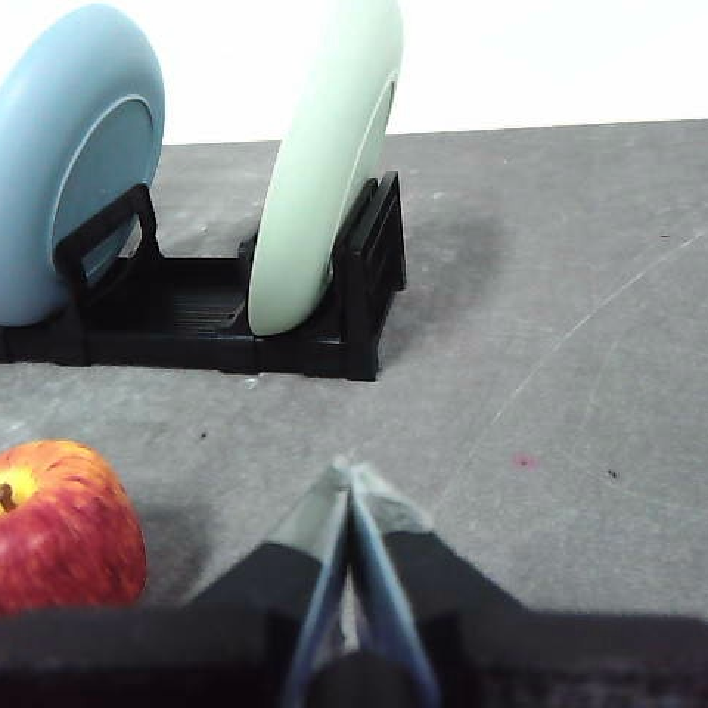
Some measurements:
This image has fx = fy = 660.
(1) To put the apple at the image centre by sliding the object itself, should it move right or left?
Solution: right
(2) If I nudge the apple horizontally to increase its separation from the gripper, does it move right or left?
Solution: left
